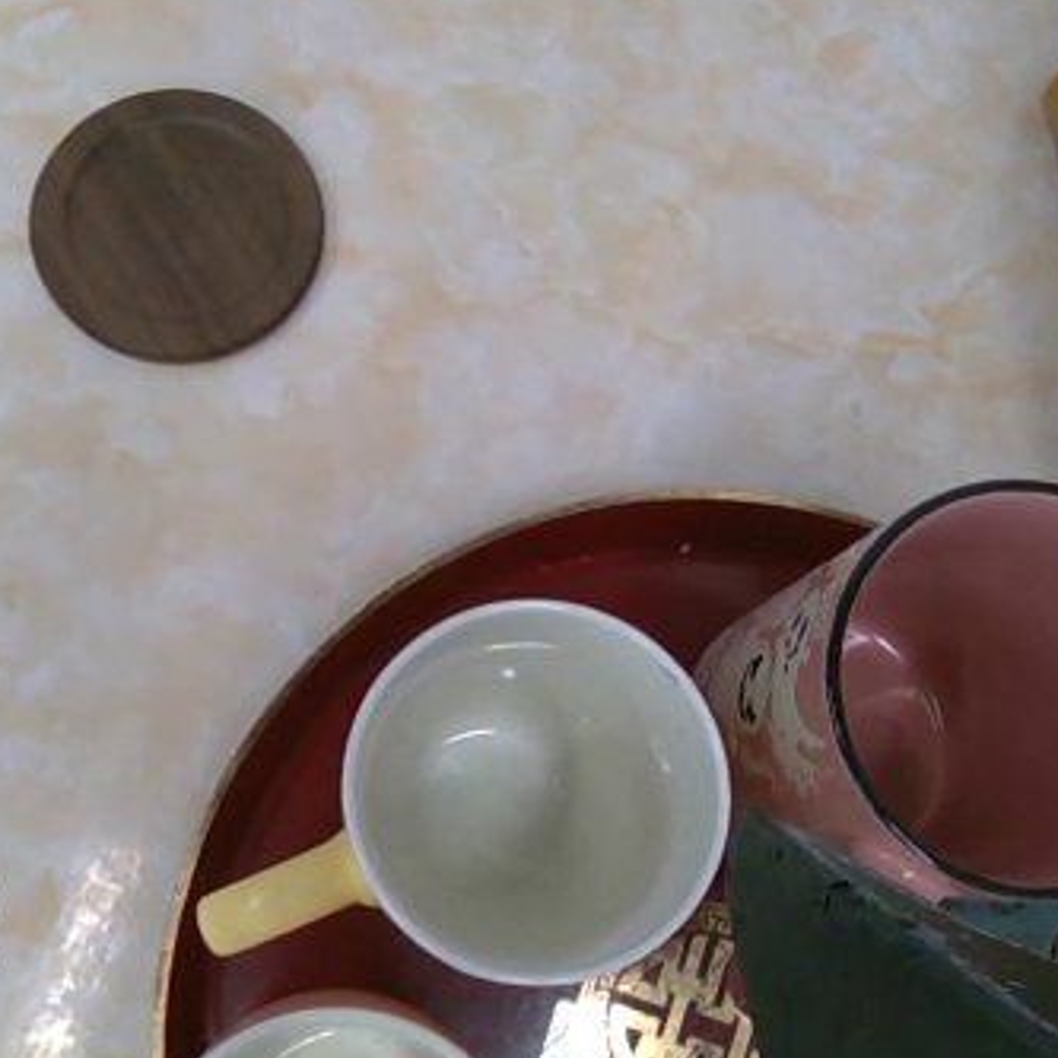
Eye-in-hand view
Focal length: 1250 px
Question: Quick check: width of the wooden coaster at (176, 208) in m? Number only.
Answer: 0.091

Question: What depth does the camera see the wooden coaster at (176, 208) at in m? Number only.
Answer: 0.383

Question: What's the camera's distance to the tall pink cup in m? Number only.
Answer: 0.338

